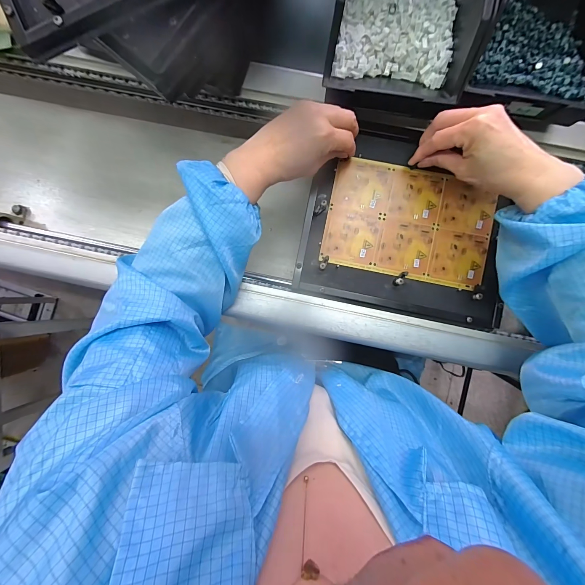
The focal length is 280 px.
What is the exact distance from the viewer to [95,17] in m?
0.23

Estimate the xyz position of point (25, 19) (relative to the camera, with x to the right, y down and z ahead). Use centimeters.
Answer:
(-22.6, -23.1, 23.3)

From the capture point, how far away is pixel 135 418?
0.656ft

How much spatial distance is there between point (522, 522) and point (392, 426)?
0.325 feet

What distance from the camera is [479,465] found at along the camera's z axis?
0.22 m

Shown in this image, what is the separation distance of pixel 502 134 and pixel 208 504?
1.261 feet

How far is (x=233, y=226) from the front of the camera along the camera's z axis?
0.28m

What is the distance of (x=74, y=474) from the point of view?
0.504 feet

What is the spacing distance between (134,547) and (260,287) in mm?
269

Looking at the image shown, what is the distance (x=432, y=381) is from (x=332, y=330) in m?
0.96

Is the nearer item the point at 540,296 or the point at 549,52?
the point at 540,296

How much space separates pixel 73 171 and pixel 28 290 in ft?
3.20

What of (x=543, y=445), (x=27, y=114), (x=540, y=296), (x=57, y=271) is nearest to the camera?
(x=543, y=445)

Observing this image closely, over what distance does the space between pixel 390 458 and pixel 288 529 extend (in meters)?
0.10

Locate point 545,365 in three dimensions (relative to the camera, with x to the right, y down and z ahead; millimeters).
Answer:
(246, 71, 267)

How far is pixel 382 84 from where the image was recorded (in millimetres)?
342

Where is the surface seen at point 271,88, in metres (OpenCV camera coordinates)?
(-0.029, -0.277, 0.375)

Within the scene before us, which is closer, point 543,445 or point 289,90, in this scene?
point 543,445

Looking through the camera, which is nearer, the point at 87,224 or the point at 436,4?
the point at 436,4

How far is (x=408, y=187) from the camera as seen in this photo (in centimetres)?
36.3

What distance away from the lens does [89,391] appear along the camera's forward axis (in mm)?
216

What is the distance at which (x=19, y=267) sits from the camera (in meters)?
0.41

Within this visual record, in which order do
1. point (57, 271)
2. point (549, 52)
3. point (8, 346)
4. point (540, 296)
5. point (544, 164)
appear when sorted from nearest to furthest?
point (544, 164)
point (540, 296)
point (549, 52)
point (57, 271)
point (8, 346)
